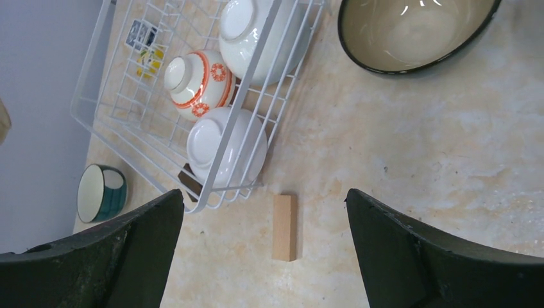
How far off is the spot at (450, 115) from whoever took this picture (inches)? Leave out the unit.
10.0

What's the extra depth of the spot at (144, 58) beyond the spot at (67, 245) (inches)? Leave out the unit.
19.3

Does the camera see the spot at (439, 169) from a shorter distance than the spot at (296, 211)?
Yes

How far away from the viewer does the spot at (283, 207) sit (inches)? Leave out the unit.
12.9

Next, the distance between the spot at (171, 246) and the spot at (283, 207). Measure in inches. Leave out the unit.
8.2

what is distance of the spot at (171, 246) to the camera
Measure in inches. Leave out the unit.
5.1

